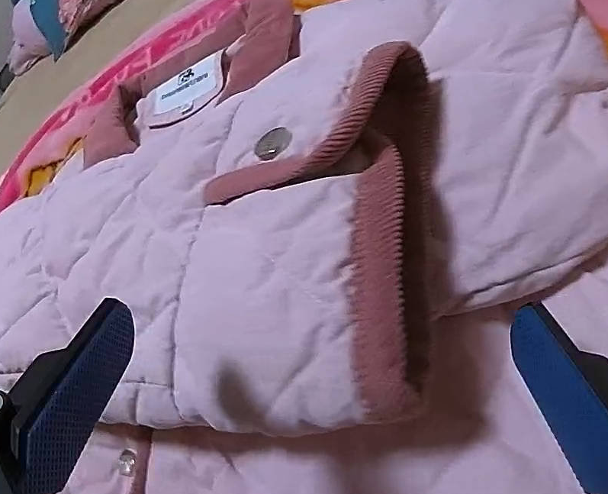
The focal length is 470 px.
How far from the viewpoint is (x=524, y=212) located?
0.472 feet

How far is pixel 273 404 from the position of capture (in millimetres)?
147

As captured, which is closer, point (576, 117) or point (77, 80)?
point (576, 117)

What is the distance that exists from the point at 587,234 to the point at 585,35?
9.7cm

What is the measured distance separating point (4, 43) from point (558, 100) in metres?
2.844

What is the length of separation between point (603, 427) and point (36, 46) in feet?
5.330

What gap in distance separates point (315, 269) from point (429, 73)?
0.101 m

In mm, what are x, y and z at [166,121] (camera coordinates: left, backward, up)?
(120, -382, 105)

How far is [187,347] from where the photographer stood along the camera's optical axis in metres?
0.173

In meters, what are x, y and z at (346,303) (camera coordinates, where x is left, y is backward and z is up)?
(-0.013, -0.144, -0.017)

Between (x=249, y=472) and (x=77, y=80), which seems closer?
(x=249, y=472)

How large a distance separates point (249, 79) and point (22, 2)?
144.4 centimetres

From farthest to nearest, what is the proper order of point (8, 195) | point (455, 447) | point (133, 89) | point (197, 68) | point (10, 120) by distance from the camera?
point (10, 120), point (8, 195), point (133, 89), point (197, 68), point (455, 447)

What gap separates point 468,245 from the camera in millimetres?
150

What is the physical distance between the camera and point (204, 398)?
162 millimetres

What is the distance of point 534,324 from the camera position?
0.330ft

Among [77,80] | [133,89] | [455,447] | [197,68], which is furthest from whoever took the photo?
[77,80]

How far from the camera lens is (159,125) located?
1.268 ft

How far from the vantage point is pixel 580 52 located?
0.521ft

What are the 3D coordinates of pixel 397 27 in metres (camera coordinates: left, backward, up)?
(-0.049, -0.224, 0.115)

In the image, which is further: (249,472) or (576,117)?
(249,472)

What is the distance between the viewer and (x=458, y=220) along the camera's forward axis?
0.155 metres

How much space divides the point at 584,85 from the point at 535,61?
23mm
